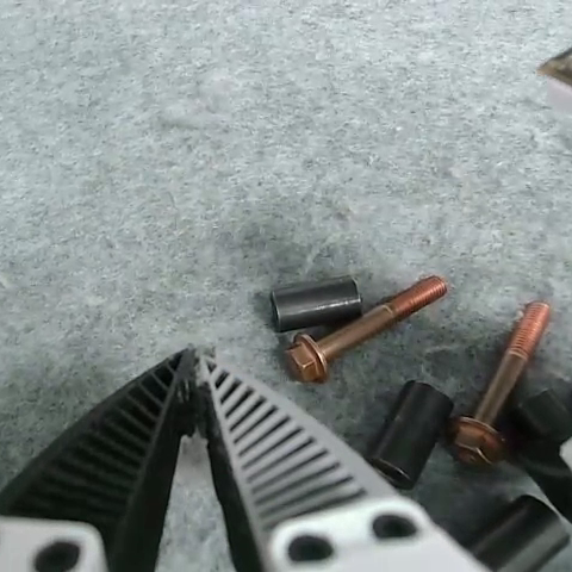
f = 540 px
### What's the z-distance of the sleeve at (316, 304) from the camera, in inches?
It's about 8.1 in away.

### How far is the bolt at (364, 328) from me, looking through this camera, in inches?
8.0 in from the camera.

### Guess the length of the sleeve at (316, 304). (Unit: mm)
It comes to about 34 mm.

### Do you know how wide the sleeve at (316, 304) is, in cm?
Roughly 1.7 cm.

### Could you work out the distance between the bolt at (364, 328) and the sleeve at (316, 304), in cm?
The distance is about 2.0 cm.

